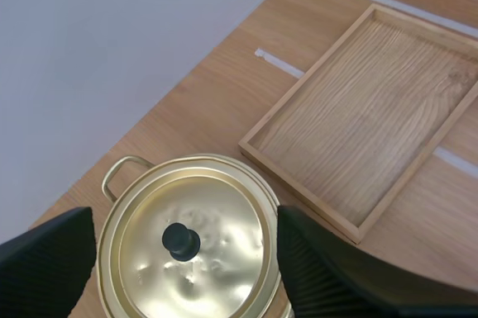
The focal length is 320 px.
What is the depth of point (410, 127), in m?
0.344
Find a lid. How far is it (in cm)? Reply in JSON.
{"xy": [188, 265], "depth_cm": 26.8}
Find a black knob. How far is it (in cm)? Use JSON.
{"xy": [181, 240], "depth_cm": 25.7}
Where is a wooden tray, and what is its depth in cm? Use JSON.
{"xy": [356, 127], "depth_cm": 35.9}
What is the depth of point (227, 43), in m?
0.473
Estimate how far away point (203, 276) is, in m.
0.263
